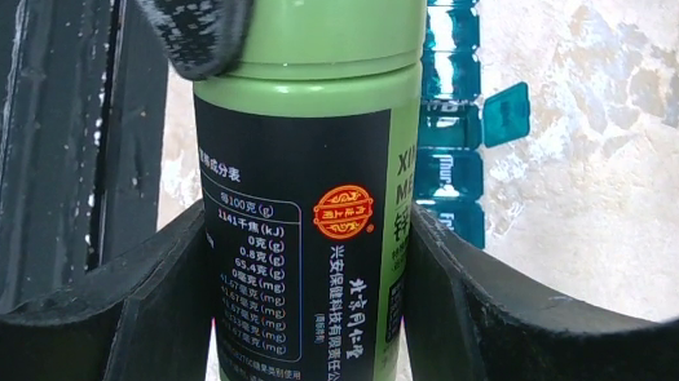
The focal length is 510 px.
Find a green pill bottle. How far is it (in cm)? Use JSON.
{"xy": [308, 127], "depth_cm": 9.4}
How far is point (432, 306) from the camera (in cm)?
10.5
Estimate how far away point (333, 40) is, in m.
0.09
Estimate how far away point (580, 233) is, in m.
0.29
